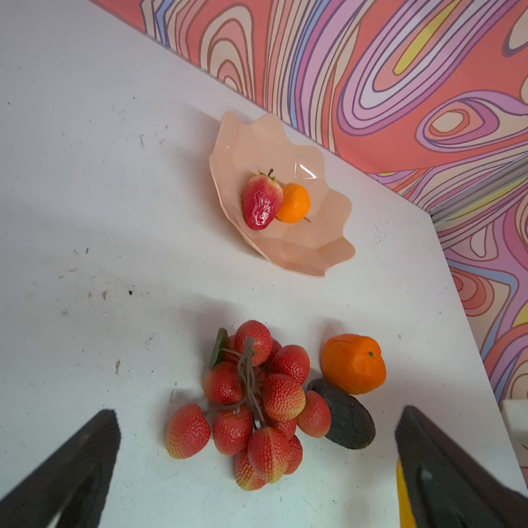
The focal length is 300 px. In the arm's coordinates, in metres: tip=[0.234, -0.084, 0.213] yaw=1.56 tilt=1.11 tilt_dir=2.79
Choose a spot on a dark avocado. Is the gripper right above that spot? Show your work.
Dark avocado: at (352, 424)
Going straight down, the gripper lands at: (106, 442)
Gap right in the picture ≈ 0.245 m
Gap up in the picture ≈ 0.016 m
Picture right, in the arm's axes = (cos(yaw), sin(yaw)) = (cos(1.56), sin(1.56)) = (0.011, 1.000)
Picture up, in the arm's axes = (-sin(yaw), cos(yaw)) = (-1.000, 0.011)
Move = gap right · picture right + gap up · picture up = 0.245 · (0.011, 1.000) + 0.016 · (-1.000, 0.011) = (-0.013, 0.245) m
New position = tip + move = (0.234, -0.084) + (-0.013, 0.245) = (0.221, 0.161) m
Distance to move = √((-0.013)² + 0.245²) = 0.245 m
Lined up (within 0.02 m)? 0.245 ≥ 0.02, so no
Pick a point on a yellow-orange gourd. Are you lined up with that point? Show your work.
Yellow-orange gourd: at (352, 361)
Going straight down, the gripper lands at: (106, 442)
Gap right in the picture ≈ 0.249 m
Gap up in the picture ≈ 0.079 m
Picture right, in the arm's axes = (cos(yaw), sin(yaw)) = (cos(1.56), sin(1.56)) = (0.011, 1.000)
Picture up, in the arm's axes = (-sin(yaw), cos(yaw)) = (-1.000, 0.011)
Move = gap right · picture right + gap up · picture up = 0.249 · (0.011, 1.000) + 0.079 · (-1.000, 0.011) = (-0.076, 0.250) m
New position = tip + move = (0.234, -0.084) + (-0.076, 0.250) = (0.158, 0.166) m
Distance to move = √((-0.076)² + 0.250²) = 0.261 m
Lined up (within 0.02 m)? 0.261 ≥ 0.02, so no
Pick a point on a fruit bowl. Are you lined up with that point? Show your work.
Fruit bowl: at (308, 246)
Going straight down, the gripper lands at: (106, 442)
Gap right in the picture ≈ 0.228 m
Gap up in the picture ≈ 0.244 m
Picture right, in the arm's axes = (cos(yaw), sin(yaw)) = (cos(1.56), sin(1.56)) = (0.011, 1.000)
Picture up, in the arm's axes = (-sin(yaw), cos(yaw)) = (-1.000, 0.011)
Move = gap right · picture right + gap up · picture up = 0.228 · (0.011, 1.000) + 0.244 · (-1.000, 0.011) = (-0.241, 0.231) m
New position = tip + move = (0.234, -0.084) + (-0.241, 0.231) = (-0.007, 0.147) m
Distance to move = √((-0.241)² + 0.231²) = 0.334 m
Lined up (within 0.02 m)? 0.334 ≥ 0.02, so no
